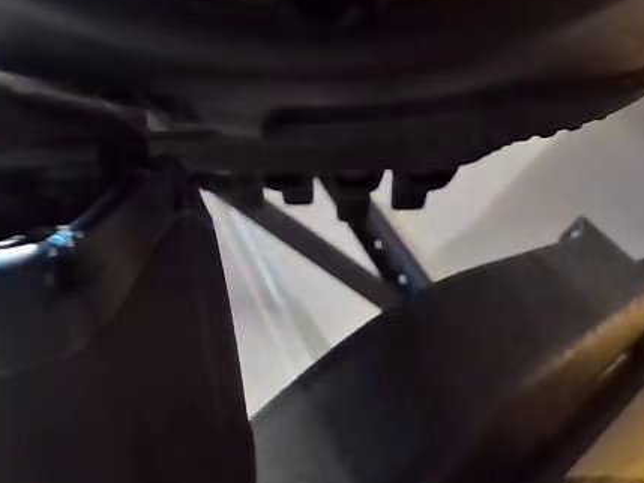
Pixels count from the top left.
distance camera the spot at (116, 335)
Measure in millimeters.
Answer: I'd say 55 millimeters.
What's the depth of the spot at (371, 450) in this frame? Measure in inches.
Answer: The depth is 3.5 inches.
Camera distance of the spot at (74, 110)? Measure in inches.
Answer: Around 2.3 inches.
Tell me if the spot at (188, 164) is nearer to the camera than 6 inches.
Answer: Yes.
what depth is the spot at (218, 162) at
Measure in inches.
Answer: Roughly 2.7 inches.
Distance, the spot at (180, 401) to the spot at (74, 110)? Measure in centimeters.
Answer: I'd say 4.3 centimeters.
